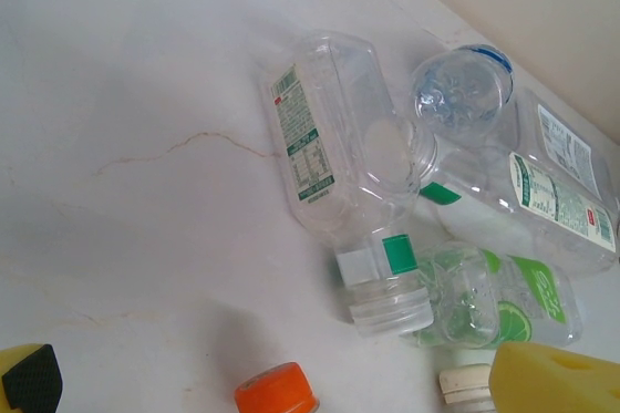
With respect to the gripper tips, the lateral displacement of the bottle located at 348,171 is 3.7 centimeters right.
The gripper's remaining advance to be level with the bottle located at 348,171 is 13.0 centimeters.
